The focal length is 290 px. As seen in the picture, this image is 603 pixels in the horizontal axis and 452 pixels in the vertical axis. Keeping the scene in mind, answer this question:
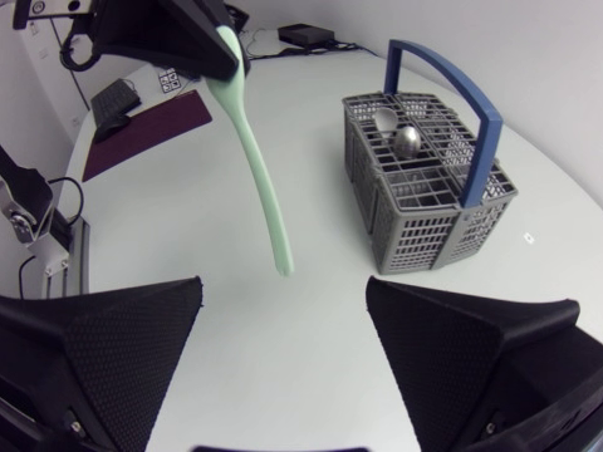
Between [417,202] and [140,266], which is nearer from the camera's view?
[417,202]

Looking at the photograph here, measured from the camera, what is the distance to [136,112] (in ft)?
2.327

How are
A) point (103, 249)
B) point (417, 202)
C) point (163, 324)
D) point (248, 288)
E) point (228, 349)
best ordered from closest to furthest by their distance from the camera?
point (163, 324), point (417, 202), point (228, 349), point (248, 288), point (103, 249)

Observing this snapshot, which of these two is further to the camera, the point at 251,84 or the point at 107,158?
the point at 251,84

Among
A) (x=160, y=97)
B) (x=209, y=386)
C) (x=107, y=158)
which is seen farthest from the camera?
(x=160, y=97)

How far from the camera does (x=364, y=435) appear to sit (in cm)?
21.7

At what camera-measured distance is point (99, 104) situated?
0.780 meters

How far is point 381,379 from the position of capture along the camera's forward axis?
0.252 metres

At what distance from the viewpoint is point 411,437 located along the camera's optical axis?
208 mm

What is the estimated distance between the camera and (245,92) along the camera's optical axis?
26.67 inches

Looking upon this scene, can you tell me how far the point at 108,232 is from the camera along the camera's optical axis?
40.8 centimetres

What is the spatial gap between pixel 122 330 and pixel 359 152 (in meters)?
0.319

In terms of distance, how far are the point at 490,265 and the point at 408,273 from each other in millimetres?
121

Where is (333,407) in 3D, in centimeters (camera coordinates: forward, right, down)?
(23.9, 3.3, 17.9)

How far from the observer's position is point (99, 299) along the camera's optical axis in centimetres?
5.4

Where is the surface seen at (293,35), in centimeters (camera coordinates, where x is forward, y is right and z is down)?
(89.4, -2.3, -70.6)

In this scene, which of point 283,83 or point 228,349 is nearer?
point 228,349

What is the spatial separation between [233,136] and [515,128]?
2.117ft

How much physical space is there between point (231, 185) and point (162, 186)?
13.8 centimetres

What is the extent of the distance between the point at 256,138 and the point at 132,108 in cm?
52.0

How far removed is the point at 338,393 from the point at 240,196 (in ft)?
1.015

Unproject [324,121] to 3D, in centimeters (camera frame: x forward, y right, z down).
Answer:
(54.6, 4.8, -21.0)

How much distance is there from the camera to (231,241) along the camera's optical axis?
0.377 m
